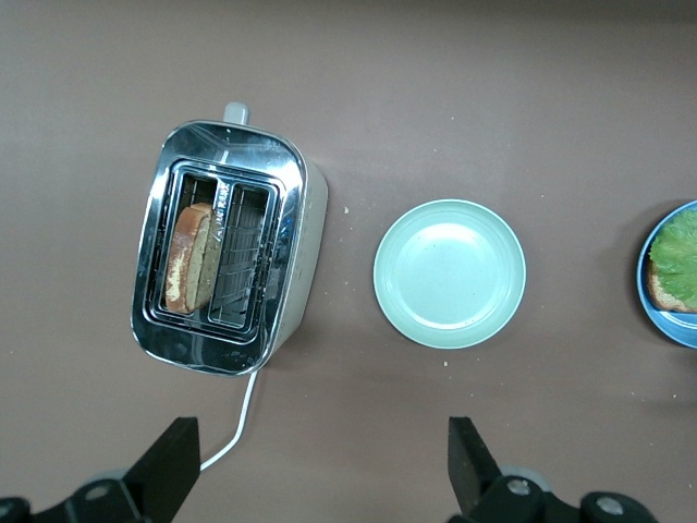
Q: If you measured straight from the spot at (326, 326) to the spot at (306, 138) with a ruler, what would you get?
A: 26.1cm.
Q: Guess how far the spot at (325, 63) is from the lens.
A: 57.0cm.
Q: What is the direct line distance between the spot at (650, 376) and the spot at (325, 63)?
A: 61.4cm.
Q: depth of the spot at (306, 138)
A: 57.9cm.
